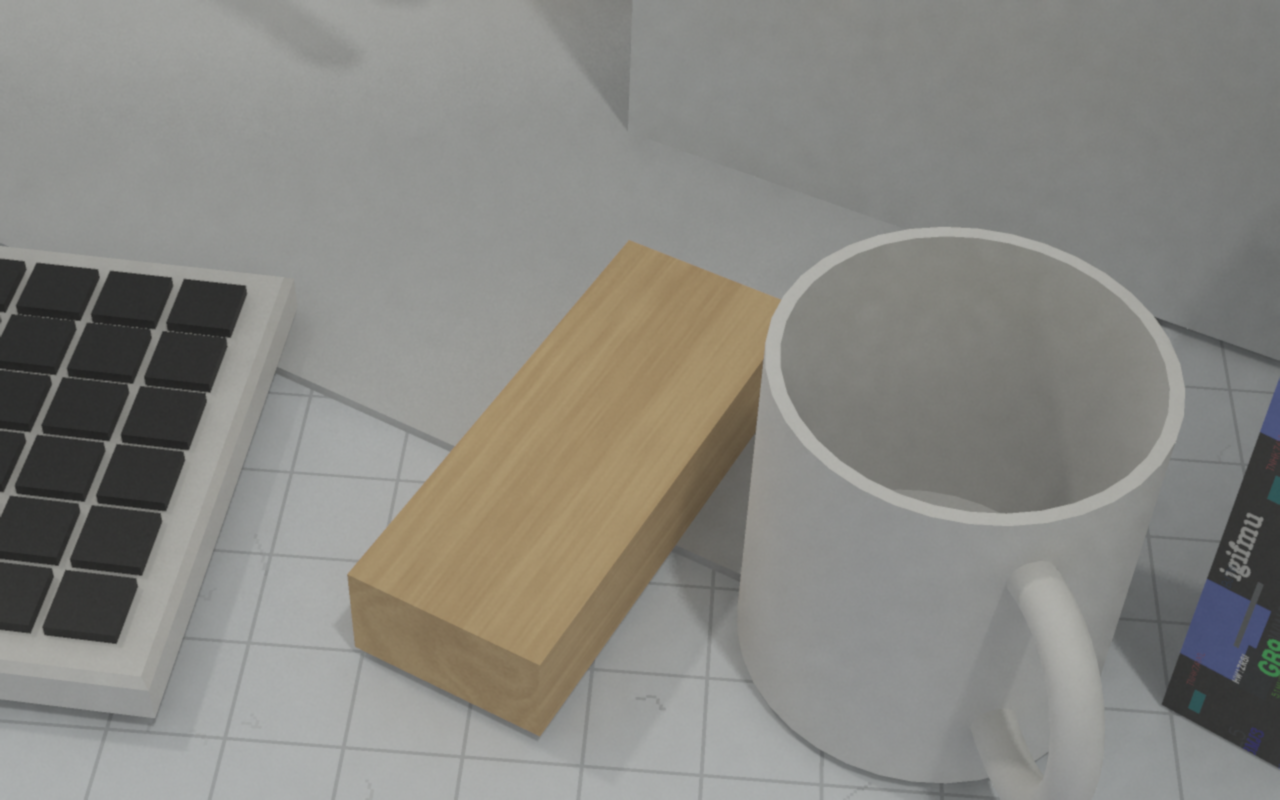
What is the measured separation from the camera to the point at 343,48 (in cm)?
62.1

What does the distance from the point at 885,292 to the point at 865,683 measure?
84mm

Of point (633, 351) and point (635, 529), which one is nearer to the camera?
point (635, 529)

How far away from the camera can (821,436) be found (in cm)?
47.6

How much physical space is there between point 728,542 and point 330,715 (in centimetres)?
10.2

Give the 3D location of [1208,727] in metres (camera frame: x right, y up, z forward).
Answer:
(0.126, -0.072, 0.463)

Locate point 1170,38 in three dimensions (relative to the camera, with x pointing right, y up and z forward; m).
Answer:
(0.126, 0.086, 0.495)

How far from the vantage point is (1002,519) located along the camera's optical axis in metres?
0.388

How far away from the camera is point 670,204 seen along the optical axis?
0.577 m

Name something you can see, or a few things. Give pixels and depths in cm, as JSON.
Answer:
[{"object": "block", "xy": [568, 489], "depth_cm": 46.9}]

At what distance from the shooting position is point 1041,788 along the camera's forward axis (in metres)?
0.397

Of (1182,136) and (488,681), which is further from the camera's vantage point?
(1182,136)

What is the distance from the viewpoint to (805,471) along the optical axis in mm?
404

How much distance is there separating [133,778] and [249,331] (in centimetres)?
12.1

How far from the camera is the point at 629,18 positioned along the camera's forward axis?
2.086 feet

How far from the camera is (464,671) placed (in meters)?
0.452

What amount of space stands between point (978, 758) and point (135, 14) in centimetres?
34.8

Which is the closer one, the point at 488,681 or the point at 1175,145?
the point at 488,681
